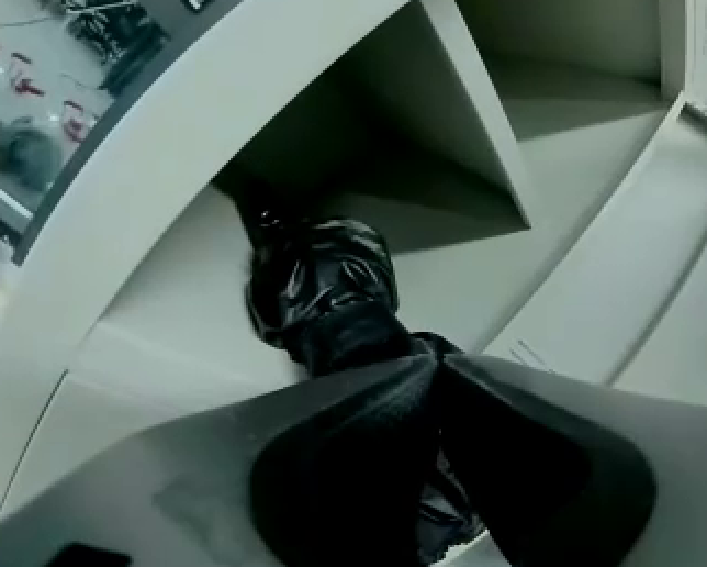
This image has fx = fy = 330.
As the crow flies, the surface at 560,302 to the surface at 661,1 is 29.2 centimeters.
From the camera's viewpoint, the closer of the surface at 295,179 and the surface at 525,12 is the surface at 525,12.
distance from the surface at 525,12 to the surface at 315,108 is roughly 33.3 centimeters
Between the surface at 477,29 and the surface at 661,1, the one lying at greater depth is the surface at 477,29.
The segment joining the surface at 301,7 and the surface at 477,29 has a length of 49.8 centimeters.
